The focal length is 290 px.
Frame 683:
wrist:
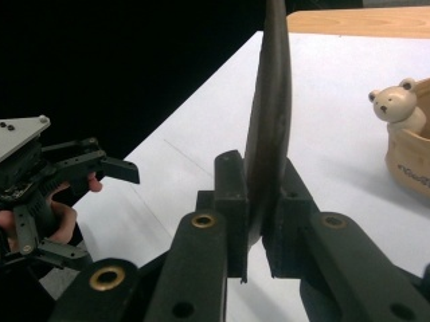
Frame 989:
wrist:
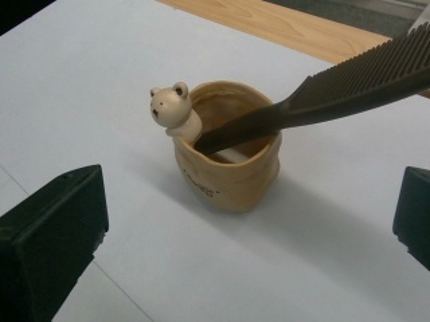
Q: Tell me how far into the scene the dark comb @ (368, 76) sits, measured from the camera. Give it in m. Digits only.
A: 0.118
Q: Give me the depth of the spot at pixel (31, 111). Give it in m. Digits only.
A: 0.344
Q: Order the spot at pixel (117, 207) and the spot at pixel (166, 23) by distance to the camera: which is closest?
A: spot at pixel (117, 207)
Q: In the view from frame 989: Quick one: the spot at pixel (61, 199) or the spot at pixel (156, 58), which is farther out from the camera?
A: spot at pixel (156, 58)
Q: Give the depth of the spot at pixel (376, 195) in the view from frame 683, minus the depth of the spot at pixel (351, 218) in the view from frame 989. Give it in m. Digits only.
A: 0.040
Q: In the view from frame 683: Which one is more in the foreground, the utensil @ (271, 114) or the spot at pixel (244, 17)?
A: utensil @ (271, 114)
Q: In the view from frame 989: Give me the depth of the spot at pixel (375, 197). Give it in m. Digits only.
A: 0.231
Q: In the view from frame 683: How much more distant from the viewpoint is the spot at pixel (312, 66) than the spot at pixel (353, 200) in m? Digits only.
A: 0.159
